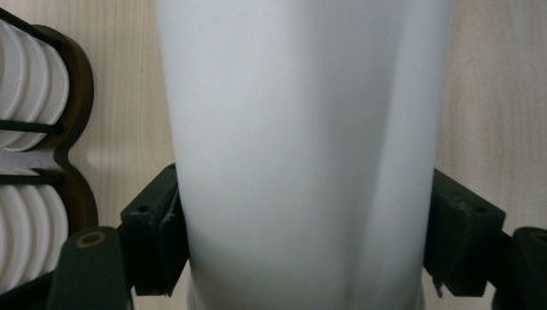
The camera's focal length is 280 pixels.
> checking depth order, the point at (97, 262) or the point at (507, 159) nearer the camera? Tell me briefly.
I'd say the point at (97, 262).
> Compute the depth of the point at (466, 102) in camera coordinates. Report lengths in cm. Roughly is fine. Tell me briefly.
It's 15 centimetres away.
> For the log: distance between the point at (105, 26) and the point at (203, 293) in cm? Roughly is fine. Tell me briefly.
Around 22 centimetres, point to point.
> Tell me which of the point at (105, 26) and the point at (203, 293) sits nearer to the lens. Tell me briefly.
Looks like the point at (203, 293).
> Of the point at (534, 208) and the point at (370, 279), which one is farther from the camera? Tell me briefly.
I'd go with the point at (534, 208).
